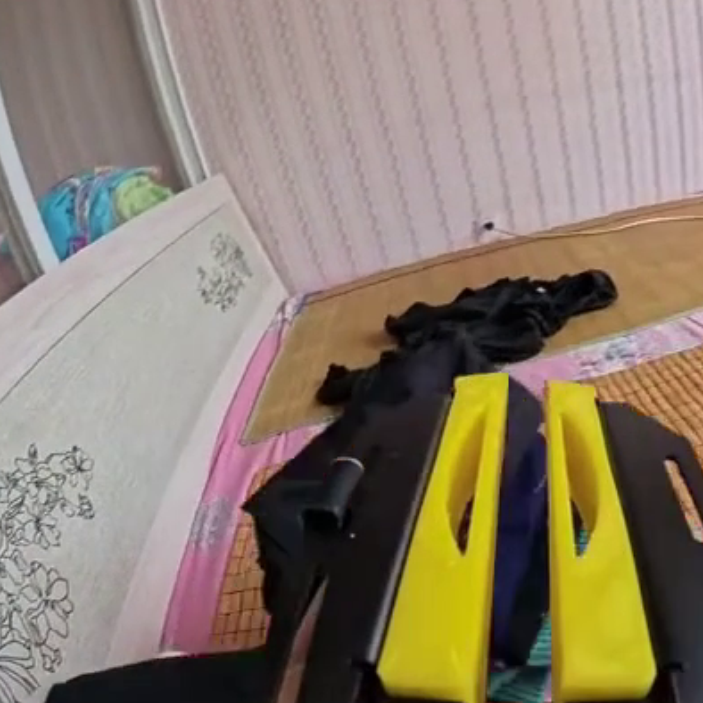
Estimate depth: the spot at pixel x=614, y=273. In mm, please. The depth is 1130 mm.
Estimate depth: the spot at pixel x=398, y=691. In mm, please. The depth is 60 mm.
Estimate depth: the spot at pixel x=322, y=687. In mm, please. The depth is 61 mm.
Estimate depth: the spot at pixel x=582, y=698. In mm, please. The depth is 52 mm.
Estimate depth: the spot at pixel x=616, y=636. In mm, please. The depth is 56 mm.
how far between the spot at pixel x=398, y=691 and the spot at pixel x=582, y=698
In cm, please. Estimated: 2.5 cm.
